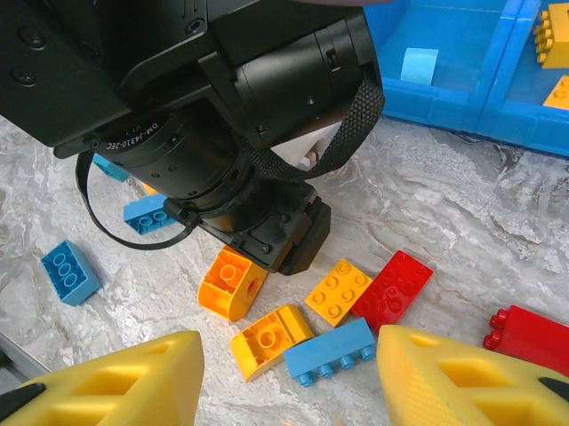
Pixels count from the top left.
**Depth to the yellow plate at pixel (339, 291), please.**
about 272mm

**please estimate depth for the orange curved brick at pixel (231, 282)**
about 277mm

**I'd like the distance from the camera to the flat red plate at pixel (394, 288).**
about 265mm

**Roughly how far is the flat red plate at pixel (394, 288) from the yellow plate at pixel (339, 291) in the actual scene?**
about 42mm

**The point at (180, 202) or the blue four-stud brick at pixel (331, 351): which one is farther away from the camera?**
the blue four-stud brick at pixel (331, 351)

**Estimate, in the real 3D scene, the distance from the point at (491, 65) to the orange curved brick at pixel (231, 282).**
about 271mm

**is the point at (160, 139) closer than 250mm to the camera**
yes

**the camera and the point at (256, 306) less than 190mm apart?**
no

